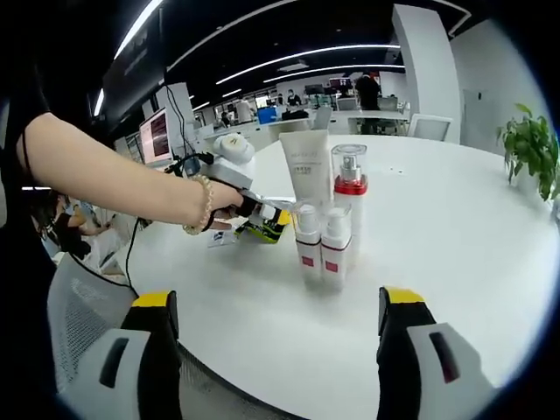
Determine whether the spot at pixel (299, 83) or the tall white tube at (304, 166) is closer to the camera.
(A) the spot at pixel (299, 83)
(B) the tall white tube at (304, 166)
(B) the tall white tube at (304, 166)
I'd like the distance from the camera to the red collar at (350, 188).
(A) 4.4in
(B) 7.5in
(B) 7.5in
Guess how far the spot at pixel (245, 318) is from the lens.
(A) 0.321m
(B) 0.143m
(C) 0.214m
(C) 0.214m
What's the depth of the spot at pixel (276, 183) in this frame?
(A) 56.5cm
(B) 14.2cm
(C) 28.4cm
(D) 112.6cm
(A) 56.5cm
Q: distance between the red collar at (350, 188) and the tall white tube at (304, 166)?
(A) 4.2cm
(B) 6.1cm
(B) 6.1cm
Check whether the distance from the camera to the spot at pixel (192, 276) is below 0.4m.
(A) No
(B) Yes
(B) Yes
